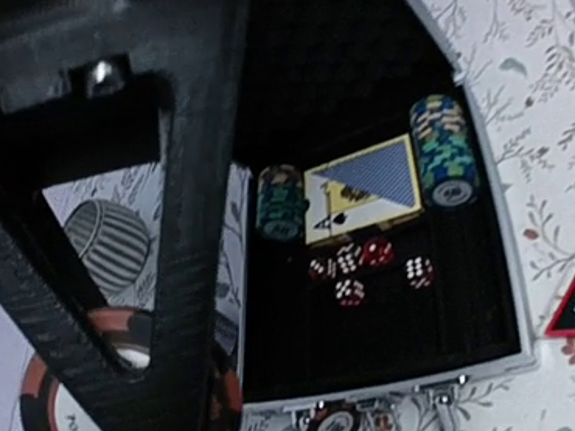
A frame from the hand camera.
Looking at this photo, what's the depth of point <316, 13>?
~31.6 cm

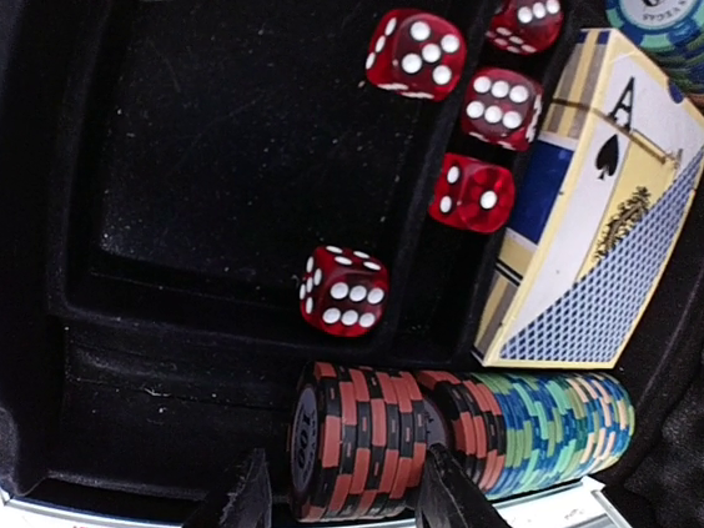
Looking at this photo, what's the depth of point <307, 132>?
~8.8 cm

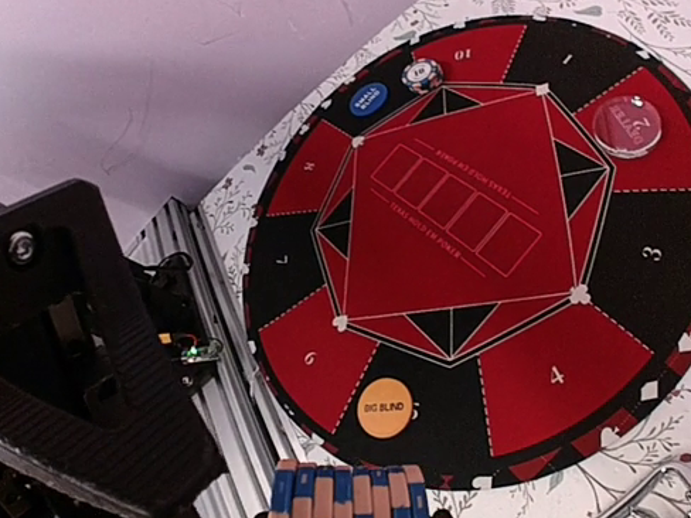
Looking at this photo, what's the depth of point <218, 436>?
~45.7 cm

